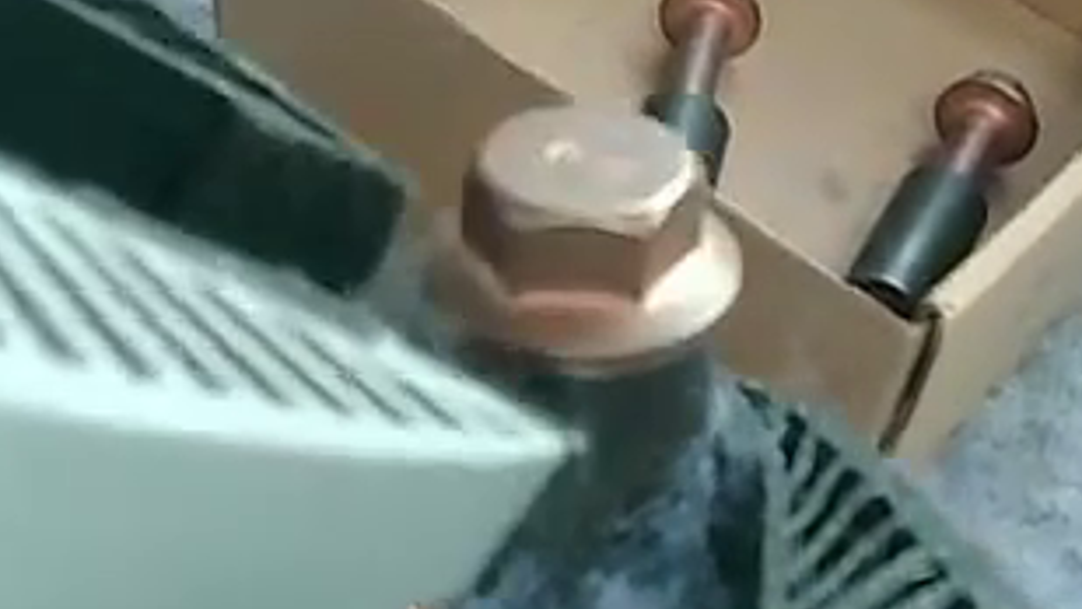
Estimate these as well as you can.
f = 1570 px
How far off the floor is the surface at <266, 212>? around 0.125 metres
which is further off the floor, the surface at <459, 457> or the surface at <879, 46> the surface at <459, 457>
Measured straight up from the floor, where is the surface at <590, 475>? around 0.123 metres
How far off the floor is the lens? around 0.203 metres
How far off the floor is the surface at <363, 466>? around 0.141 metres
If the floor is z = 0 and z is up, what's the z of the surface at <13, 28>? around 0.140 metres
